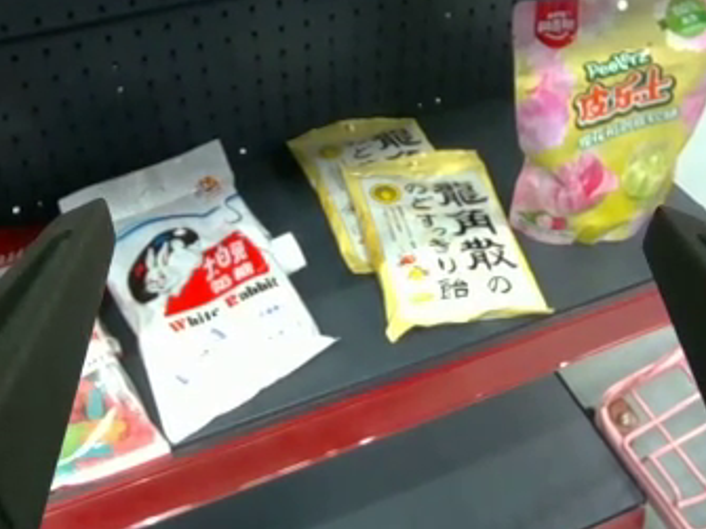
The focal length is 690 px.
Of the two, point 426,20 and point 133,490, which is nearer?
point 133,490

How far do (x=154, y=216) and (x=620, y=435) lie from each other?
65.5 centimetres

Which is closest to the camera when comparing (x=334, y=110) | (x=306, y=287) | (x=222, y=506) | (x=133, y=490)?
(x=133, y=490)

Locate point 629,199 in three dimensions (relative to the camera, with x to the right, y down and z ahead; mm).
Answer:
(228, -54, 577)

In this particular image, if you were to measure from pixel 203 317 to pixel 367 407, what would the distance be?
0.14 m

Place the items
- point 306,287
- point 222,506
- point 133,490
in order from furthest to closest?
point 222,506, point 306,287, point 133,490

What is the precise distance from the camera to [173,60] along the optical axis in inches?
22.69

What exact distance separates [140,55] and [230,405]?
29.6 cm

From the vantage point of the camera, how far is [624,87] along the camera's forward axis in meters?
0.53

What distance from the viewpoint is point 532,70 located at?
0.51m

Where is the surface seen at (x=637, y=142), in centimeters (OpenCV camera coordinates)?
(22.5, -9.7, 55.2)

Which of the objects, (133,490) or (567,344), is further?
(567,344)

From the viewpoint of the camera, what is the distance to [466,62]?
2.315 ft

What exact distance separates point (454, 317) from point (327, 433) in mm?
128

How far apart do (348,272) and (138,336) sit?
17.4 centimetres

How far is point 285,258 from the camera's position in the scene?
1.796 feet

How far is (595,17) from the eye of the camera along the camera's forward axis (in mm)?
512

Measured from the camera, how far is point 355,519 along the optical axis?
82.5 centimetres

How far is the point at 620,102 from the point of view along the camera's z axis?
0.53m

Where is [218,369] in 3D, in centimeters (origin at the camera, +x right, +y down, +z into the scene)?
(-9.5, 7.5, 48.4)

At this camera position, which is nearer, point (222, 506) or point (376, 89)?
point (376, 89)

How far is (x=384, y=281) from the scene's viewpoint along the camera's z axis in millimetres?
543

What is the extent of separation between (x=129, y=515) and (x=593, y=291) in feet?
1.27
